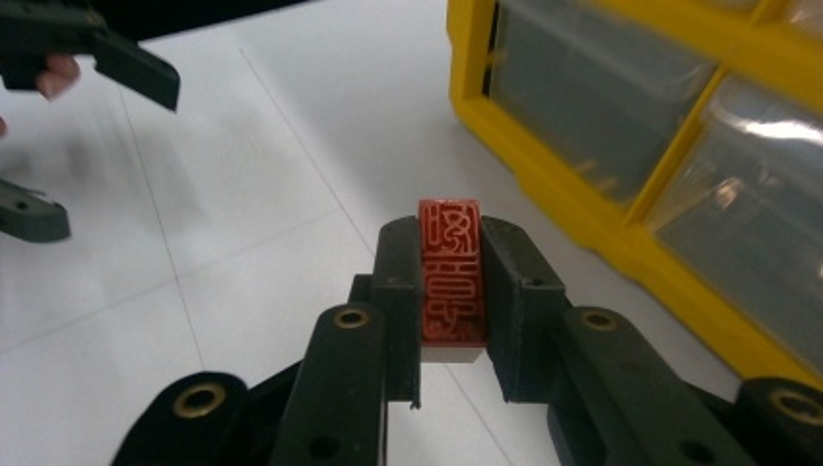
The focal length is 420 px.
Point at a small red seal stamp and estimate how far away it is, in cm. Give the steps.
Position in the image: (447, 272)
Edge pixels: (449, 201), (454, 345)
Size in the image = sqrt((454 - 449)^2 + (345 - 201)^2) = 144 px
Physical size: about 3.4 cm
Distance = focal length * physical size / size in the image = 420 * 3.4 / 144 = 9.9 cm
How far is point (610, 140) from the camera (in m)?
0.196
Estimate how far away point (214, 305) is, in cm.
20.5
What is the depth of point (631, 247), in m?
0.193
